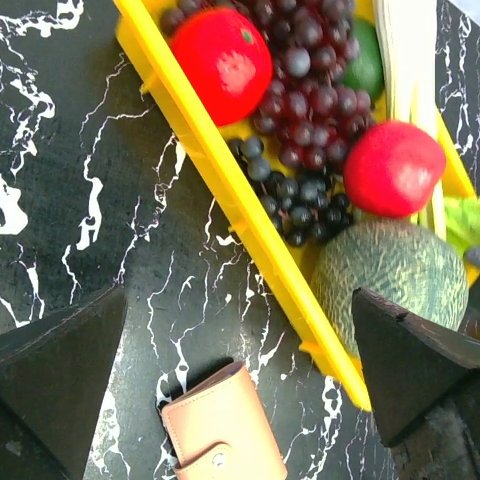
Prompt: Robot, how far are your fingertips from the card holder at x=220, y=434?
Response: Around 18.9 cm

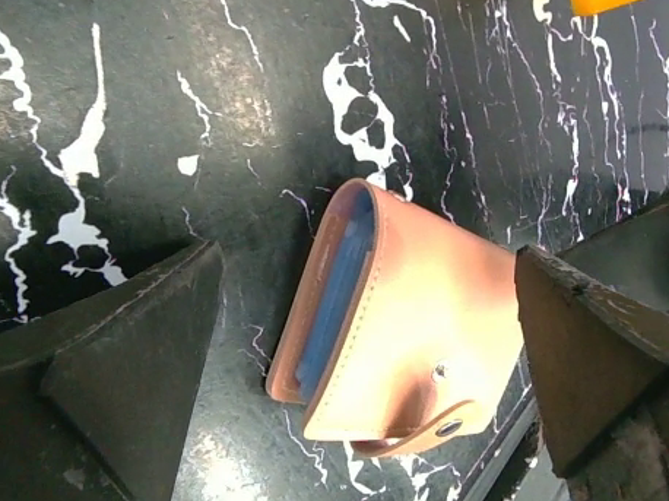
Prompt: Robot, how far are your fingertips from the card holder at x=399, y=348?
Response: Around 4.7 cm

